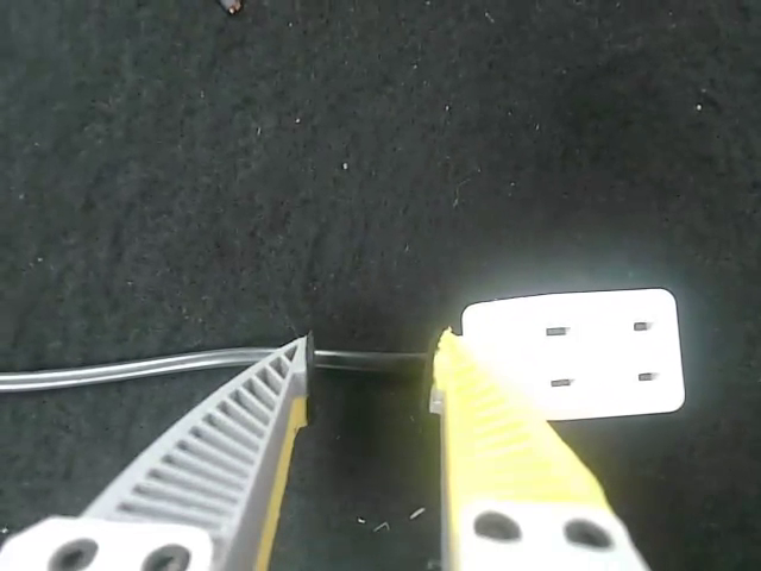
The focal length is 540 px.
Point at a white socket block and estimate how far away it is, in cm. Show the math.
Pixel: (571, 353)
Endpoints: (503, 361), (681, 347)
Apparent size = √((681 - 503)² + (361 - 347)²) = 179 px
Actual size ≈ 4.2 cm
Depth = focal length · actual size / apparent size = 540 · 4.2 / 179 = 12.7 cm
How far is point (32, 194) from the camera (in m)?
0.14
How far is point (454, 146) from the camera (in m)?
0.15
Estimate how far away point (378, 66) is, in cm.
15.3
